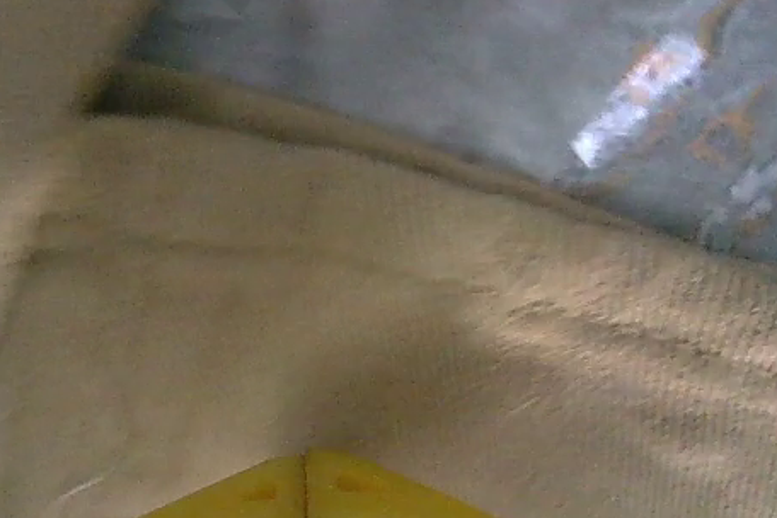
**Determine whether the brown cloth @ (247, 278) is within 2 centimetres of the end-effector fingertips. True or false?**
False

